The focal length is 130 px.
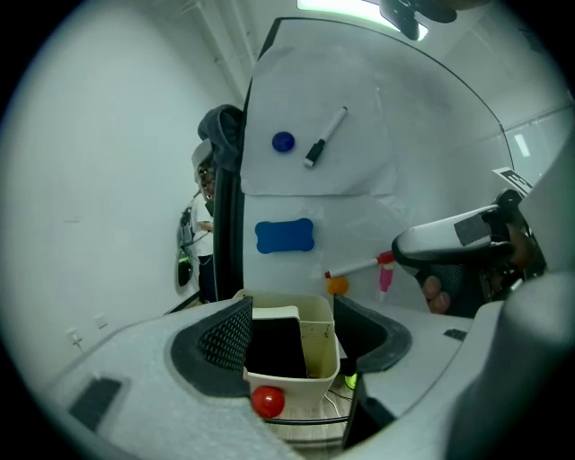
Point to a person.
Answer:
(202, 224)

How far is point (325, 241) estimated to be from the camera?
0.171m

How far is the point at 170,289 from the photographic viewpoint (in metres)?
1.095

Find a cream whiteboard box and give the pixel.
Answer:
(321, 354)

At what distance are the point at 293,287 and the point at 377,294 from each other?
0.414ft

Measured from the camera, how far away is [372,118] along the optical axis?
0.152 metres

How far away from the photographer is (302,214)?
170mm

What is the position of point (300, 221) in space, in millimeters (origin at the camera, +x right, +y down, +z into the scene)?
(12, -10, 160)

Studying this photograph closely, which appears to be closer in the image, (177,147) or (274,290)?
(274,290)

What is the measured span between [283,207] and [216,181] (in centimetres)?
9.5

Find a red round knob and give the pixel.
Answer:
(268, 402)

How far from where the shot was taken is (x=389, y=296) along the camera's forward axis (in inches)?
6.64

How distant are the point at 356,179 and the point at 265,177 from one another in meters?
0.115

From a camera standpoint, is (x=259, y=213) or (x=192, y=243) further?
(x=192, y=243)

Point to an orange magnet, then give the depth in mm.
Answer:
(336, 284), 166 mm

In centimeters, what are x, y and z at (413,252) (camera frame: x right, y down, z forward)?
(9.3, 1.7, 8.1)

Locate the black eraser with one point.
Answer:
(274, 346)

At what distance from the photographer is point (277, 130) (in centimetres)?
16.0

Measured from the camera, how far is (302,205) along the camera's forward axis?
0.555 feet

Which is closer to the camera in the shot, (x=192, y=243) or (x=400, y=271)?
(x=400, y=271)

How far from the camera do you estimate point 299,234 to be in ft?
0.523

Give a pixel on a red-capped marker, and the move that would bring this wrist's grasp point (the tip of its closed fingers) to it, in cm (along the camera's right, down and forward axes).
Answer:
(359,265), offset (8.4, -0.6, 5.6)

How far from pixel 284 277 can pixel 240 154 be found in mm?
174
